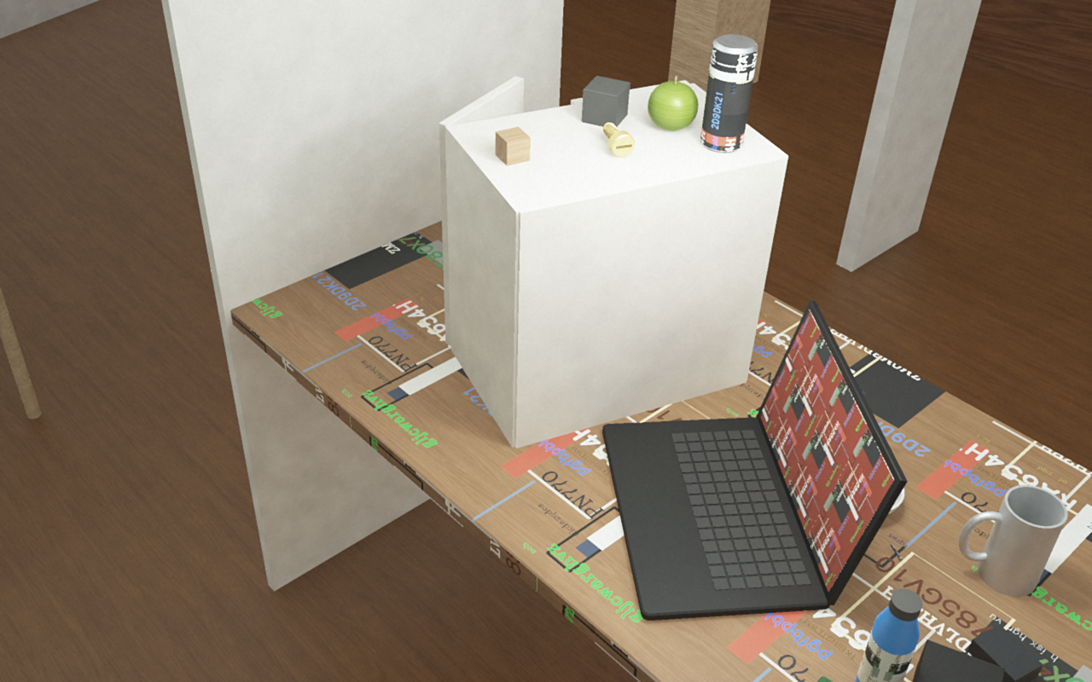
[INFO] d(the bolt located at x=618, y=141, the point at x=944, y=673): 2 feet
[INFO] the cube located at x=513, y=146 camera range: 4 feet
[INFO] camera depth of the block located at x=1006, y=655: 4 feet
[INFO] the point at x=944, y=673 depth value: 4 feet
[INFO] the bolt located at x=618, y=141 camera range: 4 feet
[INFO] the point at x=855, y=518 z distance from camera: 4 feet
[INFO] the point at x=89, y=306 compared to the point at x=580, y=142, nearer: the point at x=580, y=142
